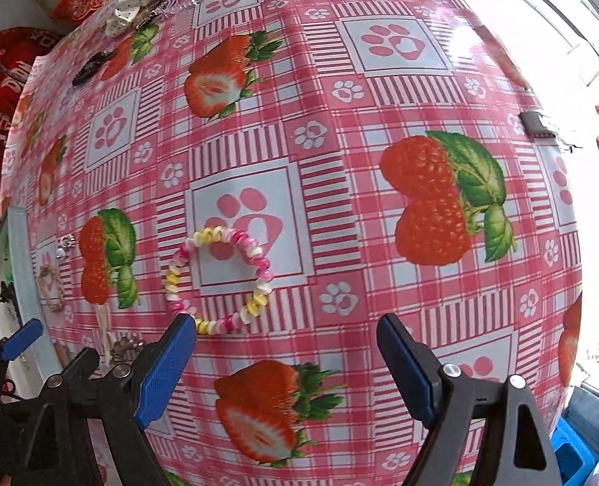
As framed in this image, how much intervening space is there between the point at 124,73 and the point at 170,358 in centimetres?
28.2

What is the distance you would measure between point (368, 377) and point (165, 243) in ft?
0.497

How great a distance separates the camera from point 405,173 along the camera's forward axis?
0.135 metres

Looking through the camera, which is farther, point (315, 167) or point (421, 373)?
point (315, 167)

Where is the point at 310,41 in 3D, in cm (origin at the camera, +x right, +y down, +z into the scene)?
(1.0, -14.8, 15.0)

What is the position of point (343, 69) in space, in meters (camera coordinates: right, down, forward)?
(0.031, -0.116, 0.145)

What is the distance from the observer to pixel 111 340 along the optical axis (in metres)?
0.162

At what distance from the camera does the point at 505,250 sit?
0.399ft

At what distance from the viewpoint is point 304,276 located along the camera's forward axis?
0.141 metres

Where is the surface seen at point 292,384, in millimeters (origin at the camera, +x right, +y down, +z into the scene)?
(-3, 82, 136)

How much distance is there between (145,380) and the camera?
6.3 cm

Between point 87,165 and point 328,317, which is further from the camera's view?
point 87,165

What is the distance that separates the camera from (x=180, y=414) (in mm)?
148

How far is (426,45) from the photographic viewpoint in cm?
13.7

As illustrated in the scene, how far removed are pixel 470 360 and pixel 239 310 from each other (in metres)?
0.143

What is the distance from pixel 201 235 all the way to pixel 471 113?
0.191 metres

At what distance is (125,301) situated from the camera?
16.1 centimetres

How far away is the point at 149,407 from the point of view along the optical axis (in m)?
0.058

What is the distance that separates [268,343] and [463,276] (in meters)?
0.118

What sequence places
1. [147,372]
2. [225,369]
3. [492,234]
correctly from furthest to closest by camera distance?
[225,369]
[492,234]
[147,372]

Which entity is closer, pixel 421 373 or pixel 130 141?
pixel 421 373

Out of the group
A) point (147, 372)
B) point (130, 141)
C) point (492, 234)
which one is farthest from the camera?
point (130, 141)

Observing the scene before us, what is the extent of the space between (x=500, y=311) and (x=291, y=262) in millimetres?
132
